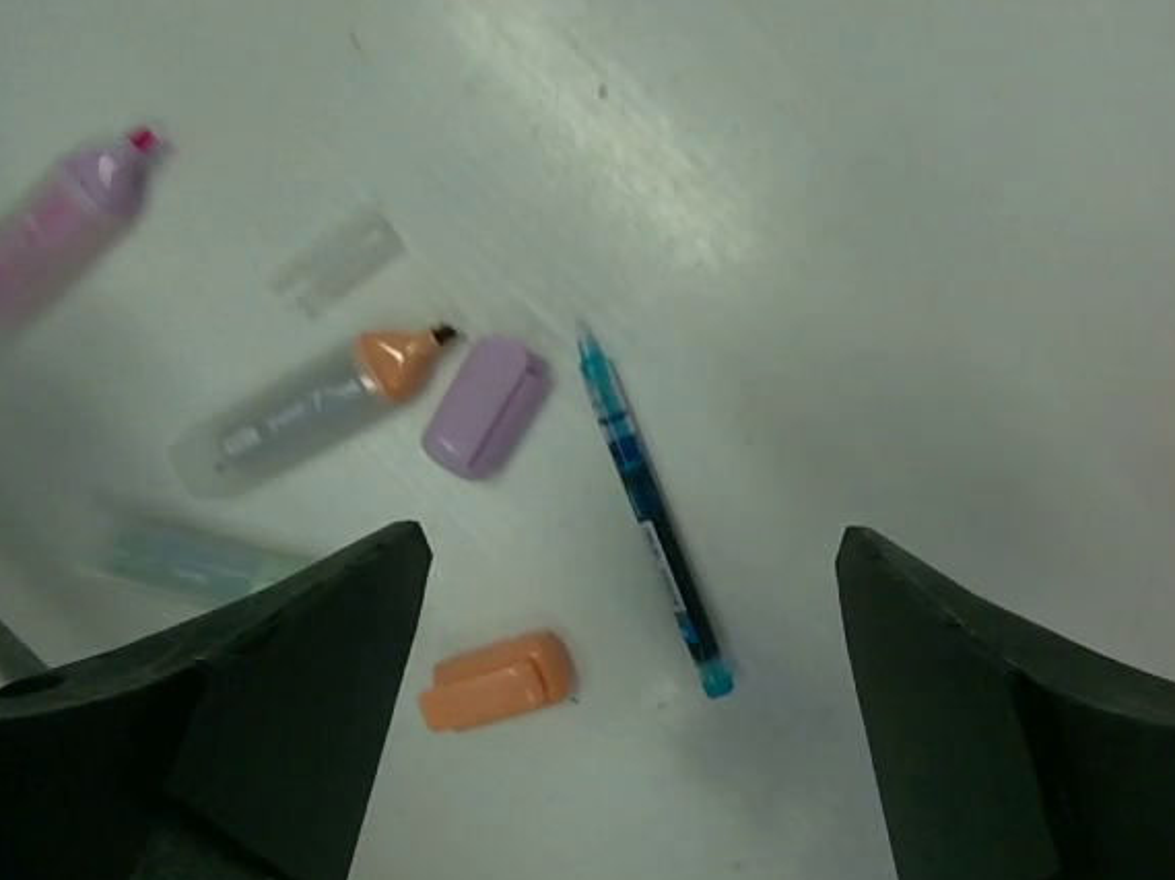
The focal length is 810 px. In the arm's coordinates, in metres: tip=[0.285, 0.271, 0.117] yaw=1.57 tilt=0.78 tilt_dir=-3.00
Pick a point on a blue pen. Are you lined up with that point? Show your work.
Blue pen: pixel (652, 514)
Spot straight below the gripper: (688, 469)
Gap right in the picture: about -0.010 m
Gap up in the picture: about -0.013 m
Picture right, in the arm's axes = (cos(yaw), sin(yaw)) = (cos(1.57), sin(1.57)) = (0.001, 1.000)
Picture up, in the arm's axes = (-sin(yaw), cos(yaw)) = (-1.000, 0.001)
Move = gap right * picture right + gap up * picture up = -0.010 * (0.001, 1.000) + (-0.013) * (-1.000, 0.001) = (0.013, -0.010) m
Goal = tip + move = (0.285, 0.271) + (0.013, -0.010) = (0.298, 0.261) m
Length of the move = sqrt(0.013^2 + (-0.010)^2) = 0.016 m
Lined up (within 0.02 m)? 0.016 < 0.02, so yes
